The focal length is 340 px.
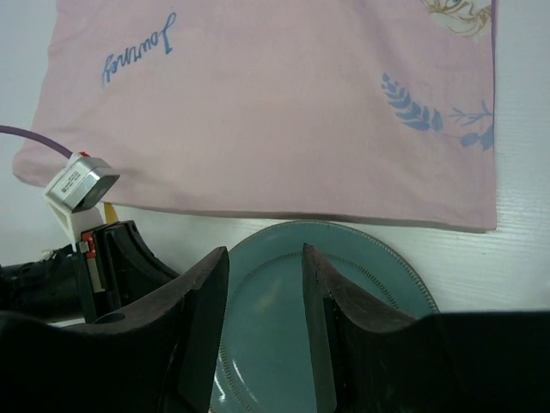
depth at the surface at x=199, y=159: 0.373 m
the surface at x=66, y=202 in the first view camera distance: 0.260 m
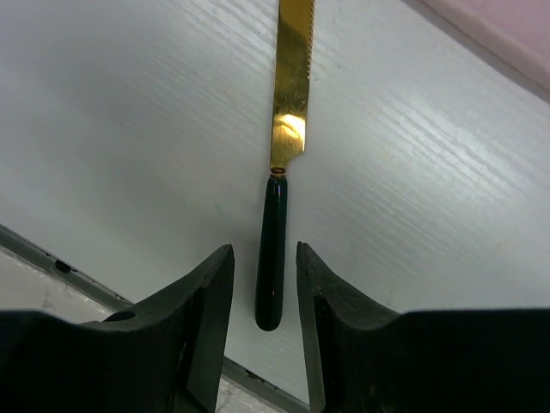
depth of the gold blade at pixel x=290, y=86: 0.154 m
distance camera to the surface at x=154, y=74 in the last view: 0.160 m
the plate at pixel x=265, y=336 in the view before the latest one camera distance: 0.318 m
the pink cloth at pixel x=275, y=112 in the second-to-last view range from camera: 0.348 m
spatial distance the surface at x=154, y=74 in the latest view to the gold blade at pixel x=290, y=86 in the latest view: 0.065 m
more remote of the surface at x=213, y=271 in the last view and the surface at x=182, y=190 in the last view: The surface at x=182, y=190 in the last view
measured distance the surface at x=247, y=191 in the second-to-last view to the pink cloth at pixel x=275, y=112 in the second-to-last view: 0.086 m
